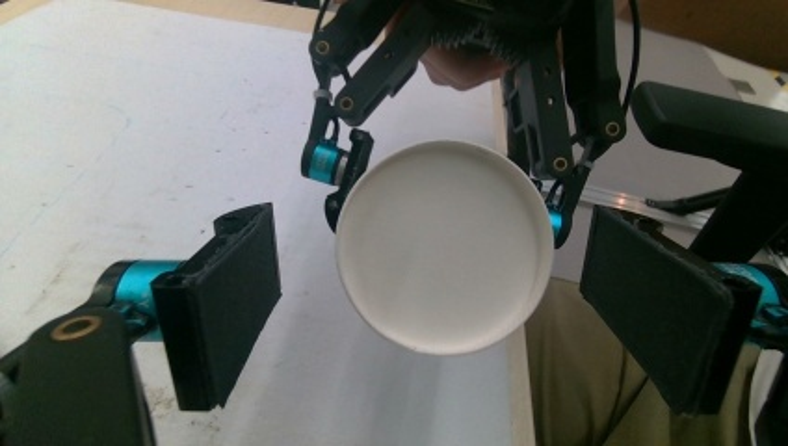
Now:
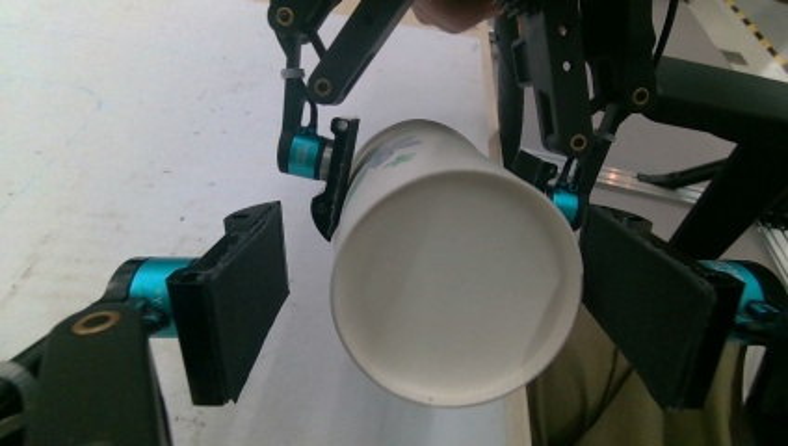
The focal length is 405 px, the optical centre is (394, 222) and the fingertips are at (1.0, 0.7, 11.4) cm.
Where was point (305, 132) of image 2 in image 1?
[327, 143]
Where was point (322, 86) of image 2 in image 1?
[346, 103]
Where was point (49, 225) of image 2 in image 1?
[78, 235]
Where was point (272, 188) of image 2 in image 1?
[288, 203]
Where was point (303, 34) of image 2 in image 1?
[335, 64]
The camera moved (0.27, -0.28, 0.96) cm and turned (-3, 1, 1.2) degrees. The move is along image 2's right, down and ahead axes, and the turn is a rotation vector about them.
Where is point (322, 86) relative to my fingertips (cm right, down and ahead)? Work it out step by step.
In image 1: (346, 103)
Lens distortion: small
With the camera's turn undone = (346, 103) rotated by (3, -1, -1.2) degrees = (335, 80)
Disparity in x = 335 − 322 = 13 px
Pixels from centre = 335 − 394 = -59 px
Depth = (focal length × move right − pixels from centre × move ahead) ÷ disparity = (405 × 0.27 − (-59) × 0.96) ÷ 13 = (109.35 − (-56.64)) ÷ 13 = 165.99 ÷ 13 = 12.8 cm
Right of the camera = (x − centre x) × depth ÷ focal length = (322 − 394) × 12.8 ÷ 405 = -2.3 cm
Down from the camera = (y − centre y) × depth ÷ focal length = (86 − 222) × 12.8 ÷ 405 = -4.3 cm
Offset = (right, down, depth) − fingertips = (-2.3, -4.3, 12.8) − (1.0, 0.7, 11.4) = (-3.3, -5.0, 1.4) cm
Between the fingers? no
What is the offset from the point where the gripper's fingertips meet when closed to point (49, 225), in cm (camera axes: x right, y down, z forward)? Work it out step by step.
In image 1: (78, 235)
Lens distortion: small
With the camera's turn undone = (78, 235) rotated by (3, -1, -1.2) degrees = (67, 221)
Disparity in x = 67 − 49 = 18 px
Pixels from centre = 67 − 394 = -327 px
Depth = (focal length × move right − pixels from centre × move ahead) ÷ disparity = (405 × 0.27 − (-327) × 0.96) ÷ 18 = (109.35 − (-313.92)) ÷ 18 = 423.27 ÷ 18 = 23.5 cm
Right of the camera ≈ -20.3 cm
Down from the camera ≈ 0.2 cm
Offset = (right, down, depth) − fingertips = (-20.3, 0.2, 23.5) − (1.0, 0.7, 11.4) = (-21.3, -0.5, 12.1) cm
Between the fingers? no
